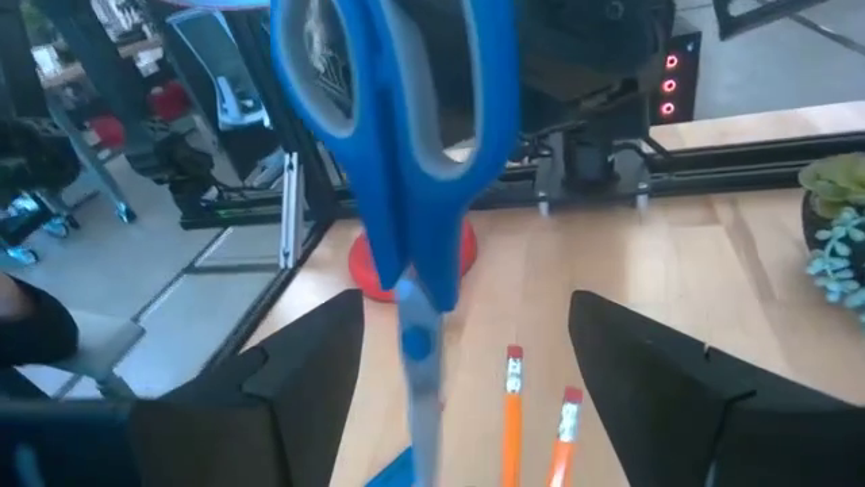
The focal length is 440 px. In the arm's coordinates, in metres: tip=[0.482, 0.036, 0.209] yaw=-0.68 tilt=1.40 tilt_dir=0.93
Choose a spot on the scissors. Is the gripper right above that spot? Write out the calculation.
Scissors: pixel (393, 135)
Spot straight below the gripper: (474, 316)
Error right in the picture ≈ -0.009 m
Error up in the picture ≈ 0.012 m
Picture right, in the arm's axes = (cos(yaw), sin(yaw)) = (cos(-0.68), sin(-0.68)) = (0.778, -0.629)
Picture up, in the arm's axes = (-sin(yaw), cos(yaw)) = (0.629, 0.778)
Move = error right × picture right + error up × picture up = -0.009 × (0.778, -0.629) + 0.012 × (0.629, 0.778) = (0.001, 0.015) m
New position = tip + move = (0.482, 0.036) + (0.001, 0.015) = (0.483, 0.051) m
Distance to move = √(0.001² + 0.015²) = 0.015 m
Lined up (within 0.02 m)? 0.015 < 0.02, so yes
